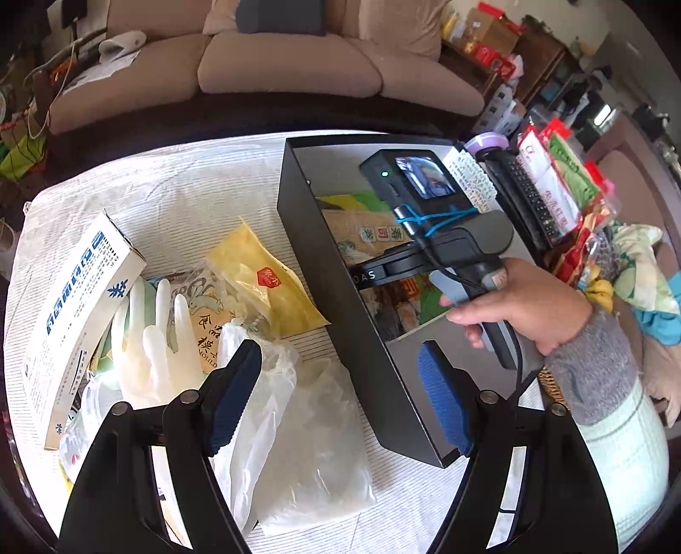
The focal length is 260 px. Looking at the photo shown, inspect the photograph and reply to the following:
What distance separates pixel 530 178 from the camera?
1.207 feet

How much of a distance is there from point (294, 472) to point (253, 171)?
1.289 feet

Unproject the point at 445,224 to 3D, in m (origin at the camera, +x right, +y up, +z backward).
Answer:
(0.069, 0.033, -0.156)

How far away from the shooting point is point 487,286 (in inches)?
6.62

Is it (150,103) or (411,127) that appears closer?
(150,103)

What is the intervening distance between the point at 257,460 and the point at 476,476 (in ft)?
0.495

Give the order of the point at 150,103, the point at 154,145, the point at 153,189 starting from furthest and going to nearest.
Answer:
the point at 154,145 → the point at 150,103 → the point at 153,189

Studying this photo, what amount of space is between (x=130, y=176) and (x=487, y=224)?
0.467 m

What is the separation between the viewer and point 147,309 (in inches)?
7.42

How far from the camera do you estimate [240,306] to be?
0.793ft

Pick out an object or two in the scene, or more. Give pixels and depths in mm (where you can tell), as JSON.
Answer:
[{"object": "yellow packet", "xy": [264, 281], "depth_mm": 256}, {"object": "clear plastic bag", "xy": [315, 435]}, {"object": "blue-and-white carton", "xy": [72, 307]}, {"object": "mould packet", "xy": [204, 328], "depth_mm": 219}, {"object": "sofa", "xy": [290, 64], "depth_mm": 637}, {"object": "remote control", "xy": [528, 196], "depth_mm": 331}]

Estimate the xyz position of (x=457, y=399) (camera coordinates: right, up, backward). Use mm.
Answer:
(41, -43, -77)

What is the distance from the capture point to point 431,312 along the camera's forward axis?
0.314 metres

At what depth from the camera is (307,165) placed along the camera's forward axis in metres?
0.293

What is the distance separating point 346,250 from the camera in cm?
33.7

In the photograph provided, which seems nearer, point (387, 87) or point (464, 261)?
point (464, 261)

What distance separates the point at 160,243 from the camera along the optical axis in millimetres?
283

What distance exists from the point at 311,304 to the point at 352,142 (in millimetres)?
197
